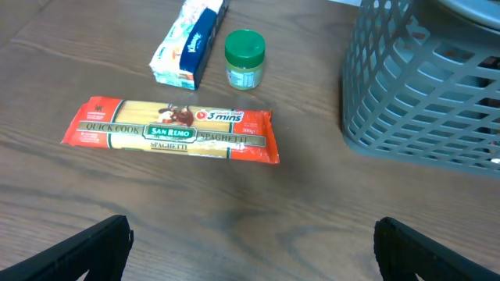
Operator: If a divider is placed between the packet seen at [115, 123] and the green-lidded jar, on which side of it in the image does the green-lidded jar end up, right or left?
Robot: right
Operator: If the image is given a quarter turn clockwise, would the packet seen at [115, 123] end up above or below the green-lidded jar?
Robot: above
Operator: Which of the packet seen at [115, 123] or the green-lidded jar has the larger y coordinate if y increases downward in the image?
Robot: the packet
